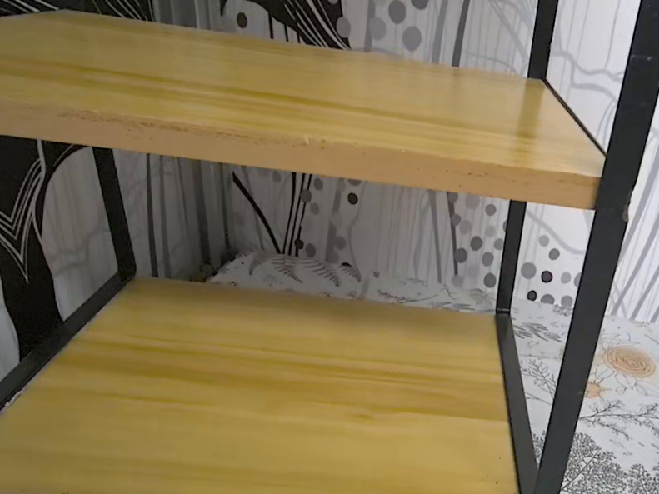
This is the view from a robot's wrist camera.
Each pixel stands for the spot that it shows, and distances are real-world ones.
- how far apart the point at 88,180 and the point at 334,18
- Approximately 8.5 inches.
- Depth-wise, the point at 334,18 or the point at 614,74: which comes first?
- The point at 614,74.
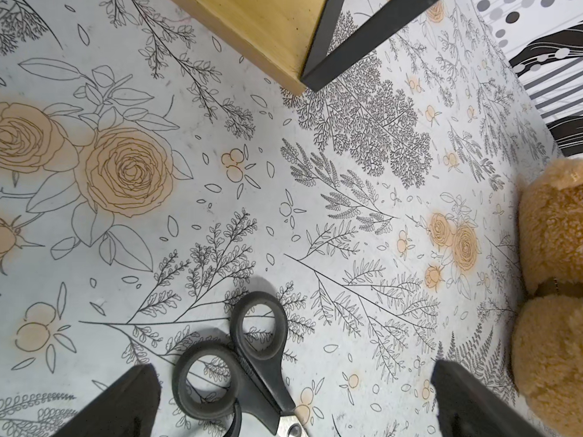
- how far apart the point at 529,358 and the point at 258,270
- Approximately 10.6 inches.
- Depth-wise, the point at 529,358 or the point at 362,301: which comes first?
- The point at 362,301.
